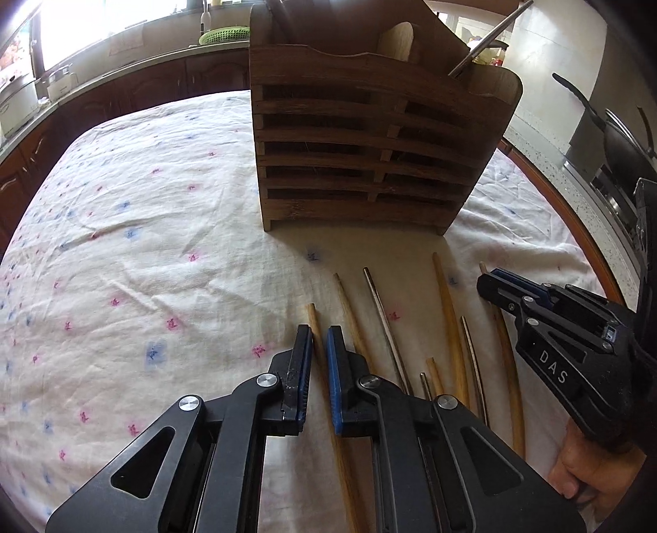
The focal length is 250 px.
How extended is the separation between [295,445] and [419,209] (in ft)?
0.52

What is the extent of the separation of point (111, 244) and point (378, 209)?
19.4 cm

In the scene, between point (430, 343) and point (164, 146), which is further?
point (164, 146)

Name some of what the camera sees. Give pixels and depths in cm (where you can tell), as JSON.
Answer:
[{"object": "flowered tablecloth", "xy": [143, 204], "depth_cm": 16.8}, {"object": "wok", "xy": [616, 135]}, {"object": "slatted wooden utensil holder", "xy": [369, 143], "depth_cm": 11.8}, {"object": "metal chopstick", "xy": [381, 311], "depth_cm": 13.7}, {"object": "green basket", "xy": [223, 36]}]

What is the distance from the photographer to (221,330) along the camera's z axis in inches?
4.78

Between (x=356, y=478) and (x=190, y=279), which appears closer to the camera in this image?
(x=356, y=478)

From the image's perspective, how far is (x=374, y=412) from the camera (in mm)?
66

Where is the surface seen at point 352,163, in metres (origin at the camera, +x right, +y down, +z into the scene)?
(0.020, -0.057, 0.127)

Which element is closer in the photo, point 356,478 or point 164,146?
point 356,478

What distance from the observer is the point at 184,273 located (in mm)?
138

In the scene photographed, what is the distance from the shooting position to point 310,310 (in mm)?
133

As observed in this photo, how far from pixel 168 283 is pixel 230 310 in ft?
0.14

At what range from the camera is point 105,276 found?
0.419 ft

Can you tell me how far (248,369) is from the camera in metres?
0.11

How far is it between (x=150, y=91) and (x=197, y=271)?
116.3 cm

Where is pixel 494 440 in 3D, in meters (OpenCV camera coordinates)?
(0.046, 0.044, 0.042)

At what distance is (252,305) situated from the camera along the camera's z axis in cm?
13.2

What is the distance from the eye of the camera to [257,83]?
0.285ft
